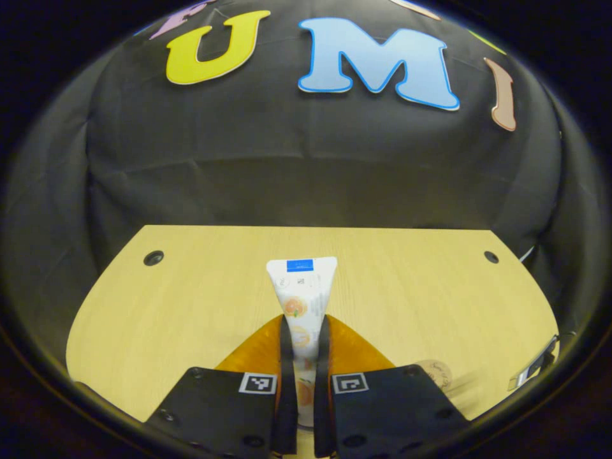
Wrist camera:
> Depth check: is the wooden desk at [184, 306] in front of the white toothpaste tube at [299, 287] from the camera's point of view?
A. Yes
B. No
B.
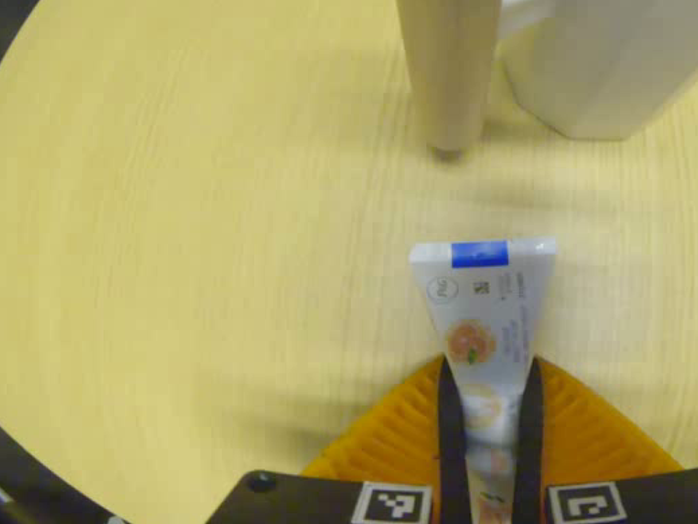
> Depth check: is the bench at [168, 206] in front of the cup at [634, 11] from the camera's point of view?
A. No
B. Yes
A.
